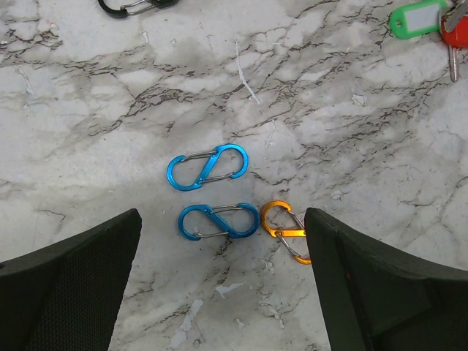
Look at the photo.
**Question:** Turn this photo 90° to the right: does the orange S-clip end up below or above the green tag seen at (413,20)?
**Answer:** Above.

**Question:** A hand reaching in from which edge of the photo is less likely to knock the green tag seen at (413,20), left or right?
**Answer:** Left.

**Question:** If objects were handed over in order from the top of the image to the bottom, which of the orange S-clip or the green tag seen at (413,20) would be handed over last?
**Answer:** The orange S-clip.

